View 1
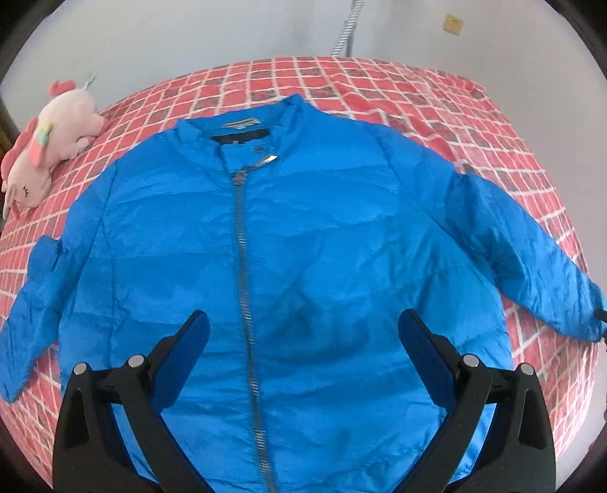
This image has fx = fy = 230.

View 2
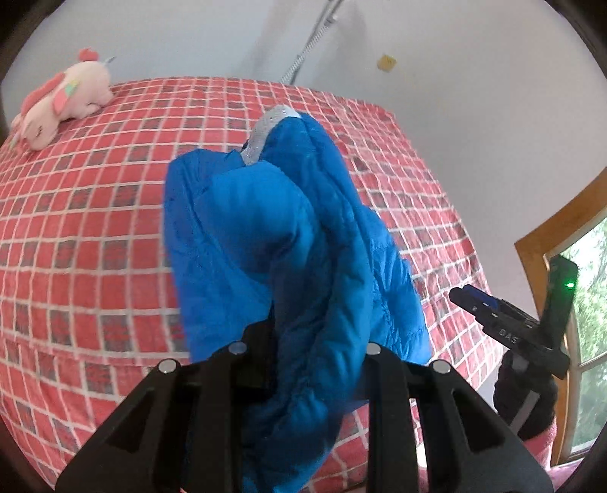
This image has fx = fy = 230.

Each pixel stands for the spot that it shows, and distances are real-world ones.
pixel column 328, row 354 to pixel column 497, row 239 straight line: 1322 millimetres
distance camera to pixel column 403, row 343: 263 millimetres
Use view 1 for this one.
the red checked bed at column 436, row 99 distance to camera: 338 millimetres
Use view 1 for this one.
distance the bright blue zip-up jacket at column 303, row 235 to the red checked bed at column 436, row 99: 420 millimetres
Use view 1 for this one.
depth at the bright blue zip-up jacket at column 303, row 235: 189 millimetres
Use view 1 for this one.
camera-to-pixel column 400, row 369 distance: 137 millimetres
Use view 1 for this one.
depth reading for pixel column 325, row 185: 210 millimetres
